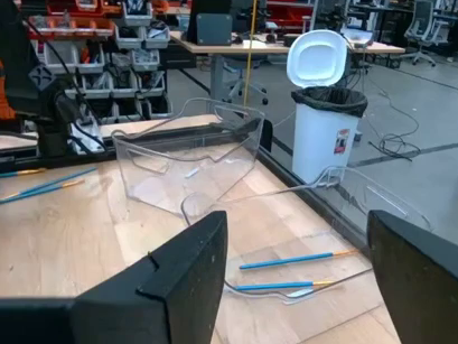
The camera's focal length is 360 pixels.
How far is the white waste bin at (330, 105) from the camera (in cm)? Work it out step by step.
Real size ≈ 84.5 cm
Opposite edges: (323, 30), (331, 165)
Size in pixels = √((331 − 323)² + (165 − 30)²) = 135 px
Distance = focal length × real size / size in pixels = 360 × 84.5 / 135 = 225.3 cm
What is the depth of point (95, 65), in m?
2.08
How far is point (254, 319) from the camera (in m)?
0.40
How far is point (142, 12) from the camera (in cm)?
211.3
